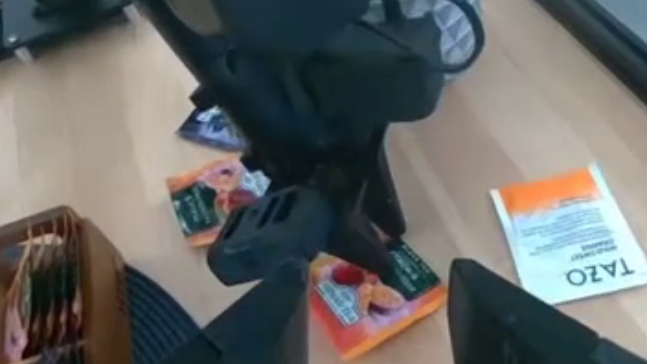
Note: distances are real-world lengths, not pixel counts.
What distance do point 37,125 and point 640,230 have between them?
1.506 ft

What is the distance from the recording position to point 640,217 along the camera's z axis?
34.8 cm

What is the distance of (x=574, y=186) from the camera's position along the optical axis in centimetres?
36.7

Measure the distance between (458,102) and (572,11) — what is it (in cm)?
11.2

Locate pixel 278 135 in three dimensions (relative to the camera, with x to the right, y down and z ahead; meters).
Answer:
(-0.022, -0.023, 0.293)

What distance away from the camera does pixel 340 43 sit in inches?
10.91

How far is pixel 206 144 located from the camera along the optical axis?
0.451 metres

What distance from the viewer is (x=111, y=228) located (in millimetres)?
419

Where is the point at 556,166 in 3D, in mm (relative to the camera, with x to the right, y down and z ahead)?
(149, -10, 381)

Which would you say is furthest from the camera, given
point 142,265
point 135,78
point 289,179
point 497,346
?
point 135,78

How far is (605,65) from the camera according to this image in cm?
42.6

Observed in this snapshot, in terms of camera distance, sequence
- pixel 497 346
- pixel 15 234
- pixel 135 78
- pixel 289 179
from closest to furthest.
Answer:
pixel 497 346 → pixel 289 179 → pixel 15 234 → pixel 135 78

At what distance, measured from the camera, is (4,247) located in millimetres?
347

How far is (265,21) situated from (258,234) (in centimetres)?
9.2

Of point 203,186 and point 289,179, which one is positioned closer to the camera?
point 289,179

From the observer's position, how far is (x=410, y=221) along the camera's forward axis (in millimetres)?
376

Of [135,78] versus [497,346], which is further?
[135,78]

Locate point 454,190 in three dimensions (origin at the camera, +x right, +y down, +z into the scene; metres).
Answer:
(0.085, 0.006, 0.384)

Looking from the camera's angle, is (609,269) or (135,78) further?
(135,78)

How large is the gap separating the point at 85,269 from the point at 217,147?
14.7 cm

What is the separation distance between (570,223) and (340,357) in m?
0.156

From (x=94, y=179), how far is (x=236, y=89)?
8.62 inches

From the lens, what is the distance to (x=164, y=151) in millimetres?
455
